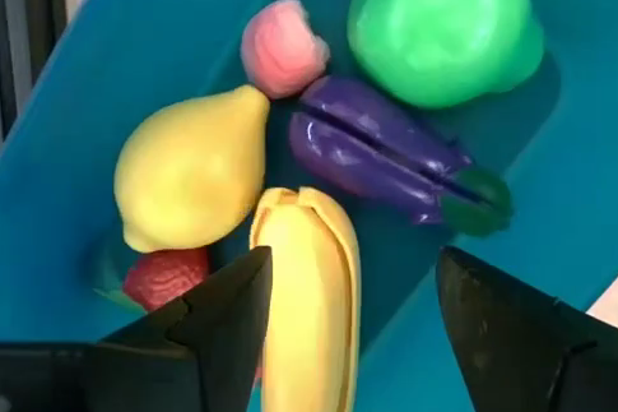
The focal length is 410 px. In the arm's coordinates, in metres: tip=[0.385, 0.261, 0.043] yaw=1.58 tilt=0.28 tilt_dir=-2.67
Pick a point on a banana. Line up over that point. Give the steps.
Banana: at (303, 226)
Where the gripper would land: (360, 252)
Error right in the image ~ -0.016 m
Error up in the image ~ 0.008 m
Image right, in the arm's axes = (cos(yaw), sin(yaw)) = (cos(1.58), sin(1.58)) = (-0.009, 1.000)
Image up, in the arm's axes = (-sin(yaw), cos(yaw)) = (-1.000, -0.009)
Move = error right * image right + error up * image up = -0.016 * (-0.009, 1.000) + 0.008 * (-1.000, -0.009) = (-0.008, -0.016) m
Target = tip + move = (0.385, 0.261) + (-0.008, -0.016) = (0.377, 0.245) m
Length of the move = sqrt((-0.008)**2 + (-0.016)**2) = 0.018 m
Lined up to begin with (within 0.02 m)? 0.018 < 0.02, so yes
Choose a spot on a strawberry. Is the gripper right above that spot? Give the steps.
Strawberry: at (170, 271)
Where the gripper would land: (360, 252)
Error right in the image ~ -0.062 m
Error up in the image ~ -0.009 m
Image right, in the arm's axes = (cos(yaw), sin(yaw)) = (cos(1.58), sin(1.58)) = (-0.009, 1.000)
Image up, in the arm's axes = (-sin(yaw), cos(yaw)) = (-1.000, -0.009)
Move = error right * image right + error up * image up = -0.062 * (-0.009, 1.000) + (-0.009) * (-1.000, -0.009) = (0.010, -0.062) m
Target = tip + move = (0.385, 0.261) + (0.010, -0.062) = (0.395, 0.199) m
Length of the move = sqrt(0.010**2 + (-0.062)**2) = 0.063 m
Lined up (within 0.02 m)? 0.063 >= 0.02, so no
